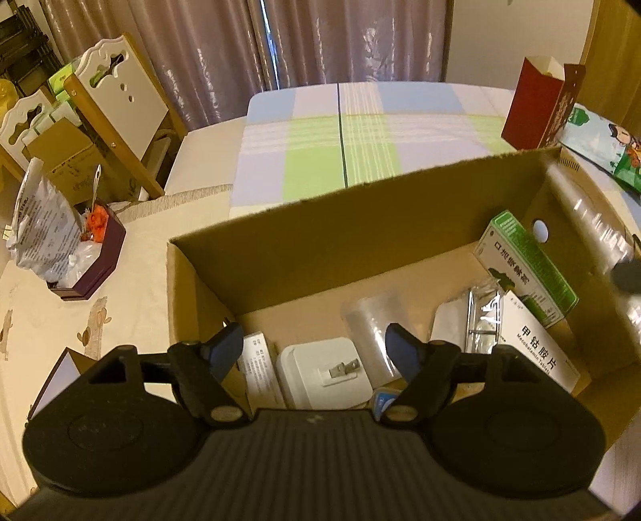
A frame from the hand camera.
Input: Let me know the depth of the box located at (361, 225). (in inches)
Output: Its depth is about 8 in.
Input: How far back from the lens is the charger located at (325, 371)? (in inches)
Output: I'd say 8 in.
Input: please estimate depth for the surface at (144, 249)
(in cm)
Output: Depth: 68 cm.
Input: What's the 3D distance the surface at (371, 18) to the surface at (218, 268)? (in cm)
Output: Just about 133 cm.
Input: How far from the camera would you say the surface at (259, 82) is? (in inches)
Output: 49 in, roughly.
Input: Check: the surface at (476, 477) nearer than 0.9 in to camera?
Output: No.
